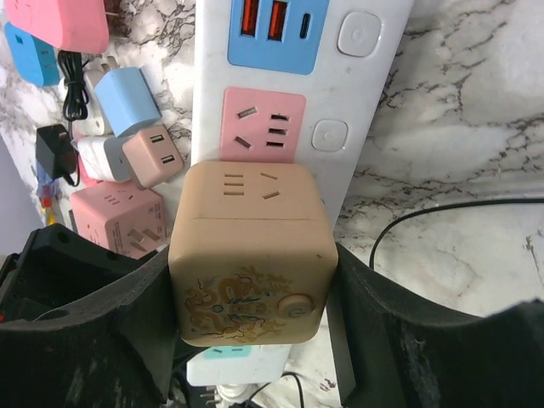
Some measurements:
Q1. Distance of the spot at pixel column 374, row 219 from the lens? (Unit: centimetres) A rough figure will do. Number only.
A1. 19

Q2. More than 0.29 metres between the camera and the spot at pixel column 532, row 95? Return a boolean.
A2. false

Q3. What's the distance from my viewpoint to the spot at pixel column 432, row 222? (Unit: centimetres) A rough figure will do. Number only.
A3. 17

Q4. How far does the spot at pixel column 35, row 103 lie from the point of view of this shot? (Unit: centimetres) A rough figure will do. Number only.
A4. 41

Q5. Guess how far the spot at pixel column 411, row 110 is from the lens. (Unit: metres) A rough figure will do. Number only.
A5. 0.15

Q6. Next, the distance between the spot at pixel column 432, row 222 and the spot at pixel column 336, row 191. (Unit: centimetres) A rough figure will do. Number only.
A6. 5

